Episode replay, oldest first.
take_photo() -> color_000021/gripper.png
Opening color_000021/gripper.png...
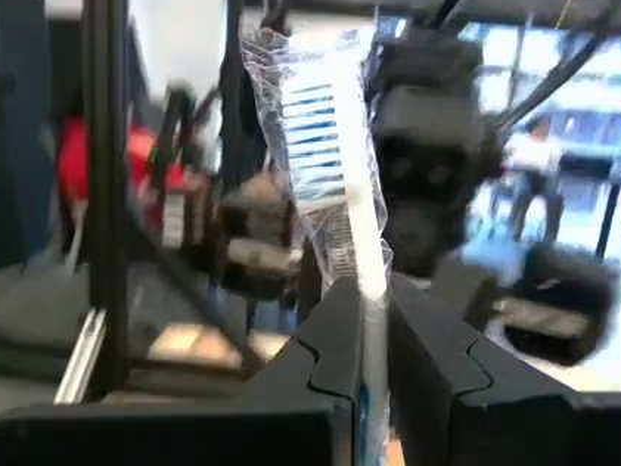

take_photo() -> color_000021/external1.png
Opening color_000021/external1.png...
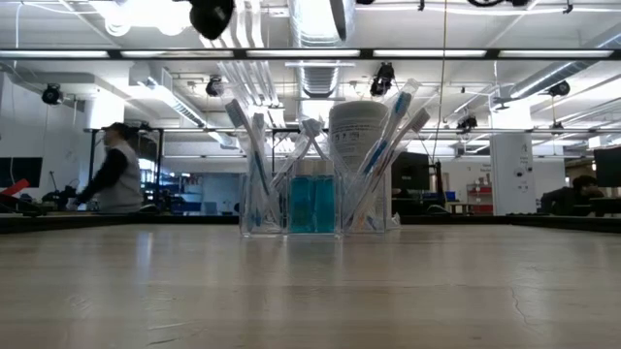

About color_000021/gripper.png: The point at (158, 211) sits 1726 millimeters from the camera.
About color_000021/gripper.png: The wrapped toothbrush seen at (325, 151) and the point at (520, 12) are 4683 millimeters apart.
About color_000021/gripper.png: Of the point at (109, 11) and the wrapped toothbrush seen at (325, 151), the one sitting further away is the point at (109, 11).
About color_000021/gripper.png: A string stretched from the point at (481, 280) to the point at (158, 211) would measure 1648 millimeters.
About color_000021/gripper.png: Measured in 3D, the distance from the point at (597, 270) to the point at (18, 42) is 3512 millimeters.
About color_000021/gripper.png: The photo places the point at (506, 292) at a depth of 205 millimeters.
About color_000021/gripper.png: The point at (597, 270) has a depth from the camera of 199 millimeters.
